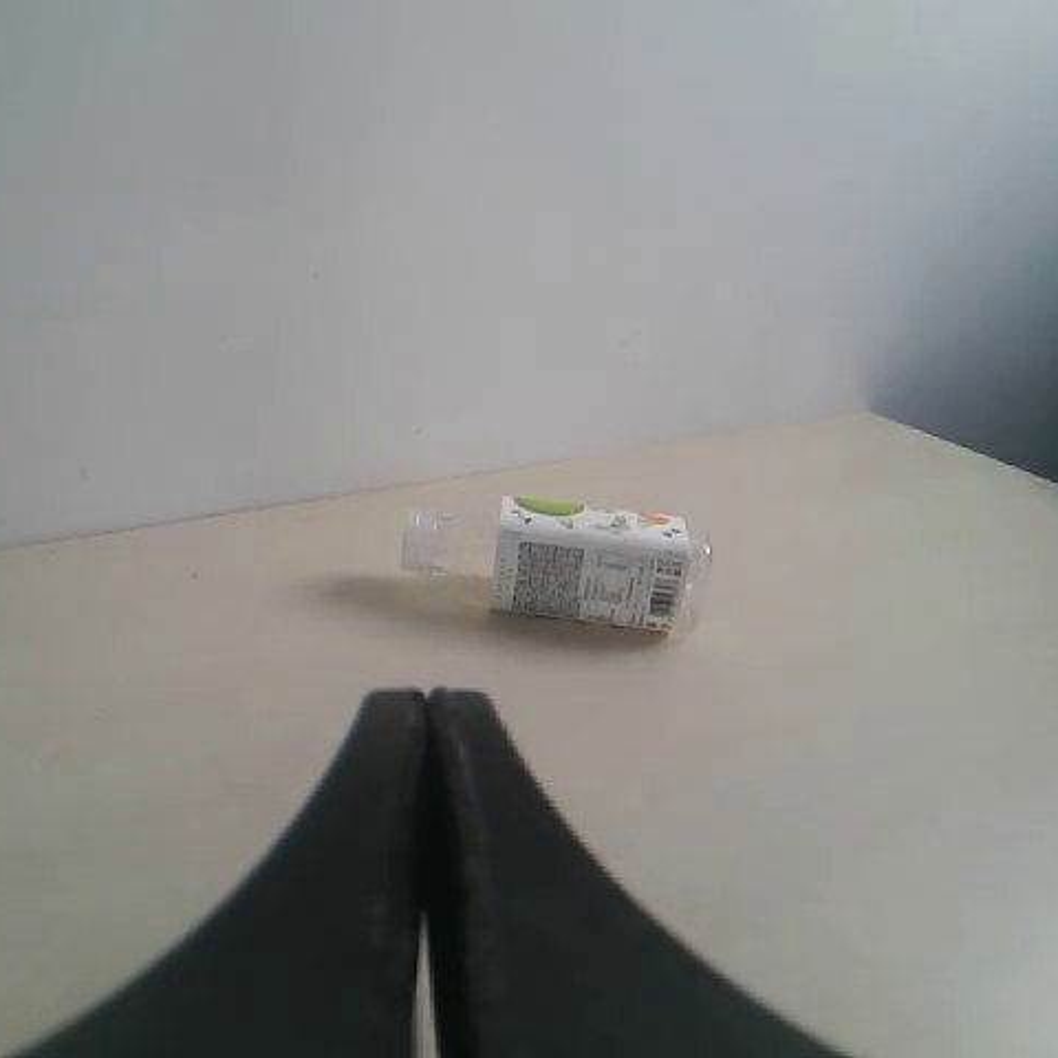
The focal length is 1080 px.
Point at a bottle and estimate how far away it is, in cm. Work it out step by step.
Location: (569, 560)
Opposite edges: (405, 536), (706, 581)
Size in pixels = sqrt((706 - 405)**2 + (581 - 536)**2) = 304 px
Actual size ~ 18.0 cm
Depth = focal length * actual size / size in pixels = 1080 * 18.0 / 304 = 63.9 cm
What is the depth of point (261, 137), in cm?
65.7
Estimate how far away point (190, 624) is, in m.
0.609
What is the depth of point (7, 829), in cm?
44.9
